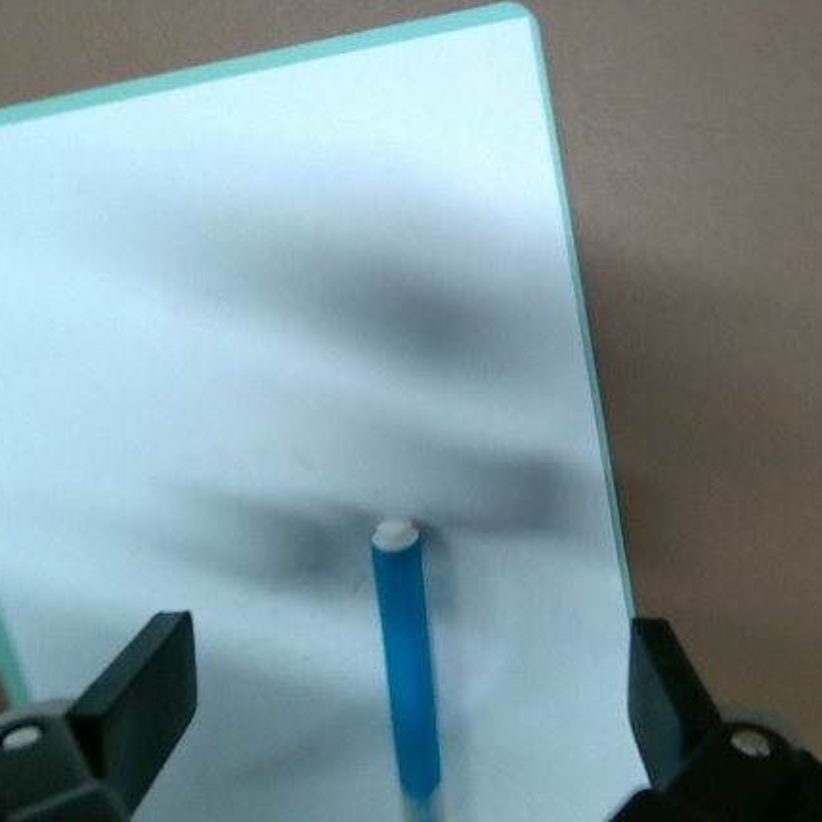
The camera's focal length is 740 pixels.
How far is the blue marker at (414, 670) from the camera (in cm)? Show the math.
Actual size ≈ 1.5 cm
Edge pixels: (387, 673), (433, 668)
Size in pixels = √((433 − 387)² + (673 − 668)²) = 46 px
Depth = focal length × actual size / size in pixels = 740 × 1.5 / 46 = 24.1 cm
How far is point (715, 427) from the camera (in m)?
0.24
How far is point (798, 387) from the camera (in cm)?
24.2
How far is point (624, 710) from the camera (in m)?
0.26
